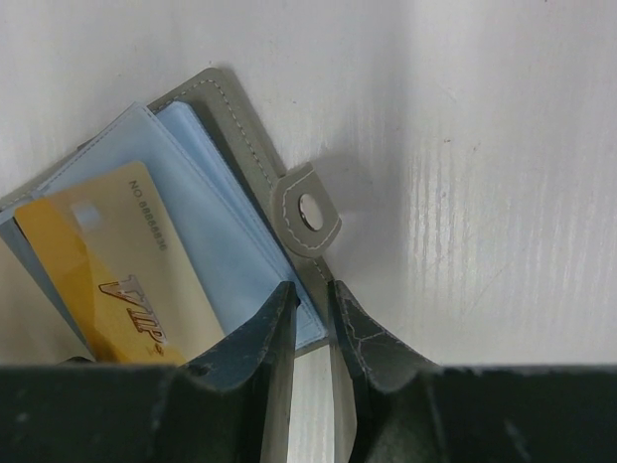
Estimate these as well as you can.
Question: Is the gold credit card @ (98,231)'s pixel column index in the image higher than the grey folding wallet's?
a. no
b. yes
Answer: a. no

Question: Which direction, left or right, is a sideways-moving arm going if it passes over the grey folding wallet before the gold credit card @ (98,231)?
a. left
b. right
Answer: a. left

